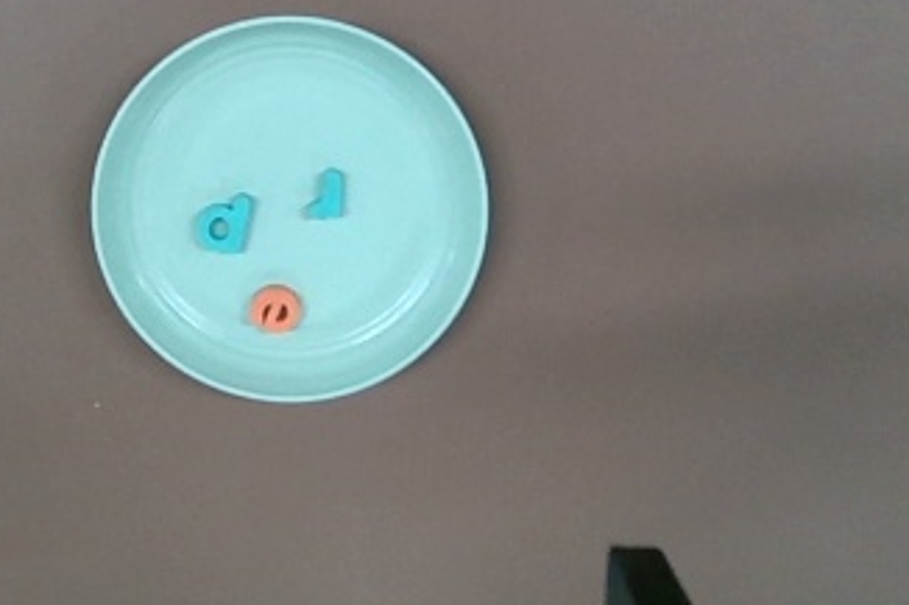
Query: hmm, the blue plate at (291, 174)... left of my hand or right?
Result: Left.
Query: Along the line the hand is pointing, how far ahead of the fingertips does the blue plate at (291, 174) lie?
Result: Approximately 0.40 metres.
